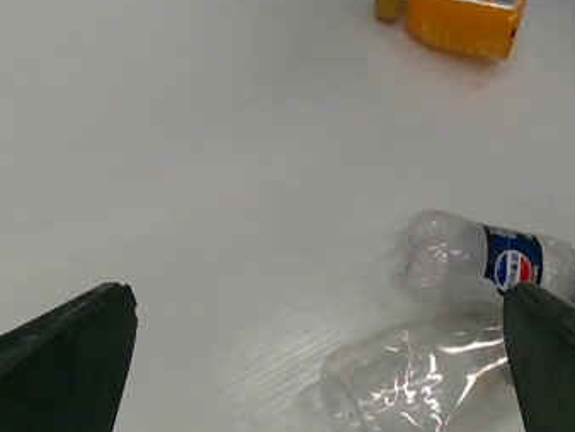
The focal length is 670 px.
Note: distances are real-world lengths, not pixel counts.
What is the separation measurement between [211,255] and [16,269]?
115mm

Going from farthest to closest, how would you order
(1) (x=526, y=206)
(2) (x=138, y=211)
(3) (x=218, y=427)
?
(1) (x=526, y=206) → (2) (x=138, y=211) → (3) (x=218, y=427)

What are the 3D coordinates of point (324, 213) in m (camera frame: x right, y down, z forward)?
(0.026, -0.002, 0.464)

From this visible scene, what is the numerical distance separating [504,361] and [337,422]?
0.106 meters

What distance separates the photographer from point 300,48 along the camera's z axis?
1.734 ft

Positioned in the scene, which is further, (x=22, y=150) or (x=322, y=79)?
(x=322, y=79)

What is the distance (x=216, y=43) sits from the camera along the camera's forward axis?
51.5cm

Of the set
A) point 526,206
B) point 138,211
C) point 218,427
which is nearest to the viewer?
point 218,427

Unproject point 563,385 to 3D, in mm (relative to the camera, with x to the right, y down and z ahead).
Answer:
(46, 28, 106)

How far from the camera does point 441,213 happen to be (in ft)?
1.412

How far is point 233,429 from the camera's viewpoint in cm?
38.8

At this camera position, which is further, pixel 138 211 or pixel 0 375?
pixel 138 211

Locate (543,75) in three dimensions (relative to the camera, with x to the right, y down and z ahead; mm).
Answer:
(225, -123, 566)

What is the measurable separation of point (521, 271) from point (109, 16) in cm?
34.9

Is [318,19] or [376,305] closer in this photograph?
[376,305]

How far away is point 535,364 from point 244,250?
0.327 m

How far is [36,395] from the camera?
4.21 inches

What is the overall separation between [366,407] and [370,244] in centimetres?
13.7

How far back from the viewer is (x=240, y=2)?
1.767 feet

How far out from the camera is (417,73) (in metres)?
0.539

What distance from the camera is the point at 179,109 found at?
18.95 inches

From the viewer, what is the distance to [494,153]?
20.34 inches

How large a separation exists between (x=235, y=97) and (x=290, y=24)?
8.9 centimetres
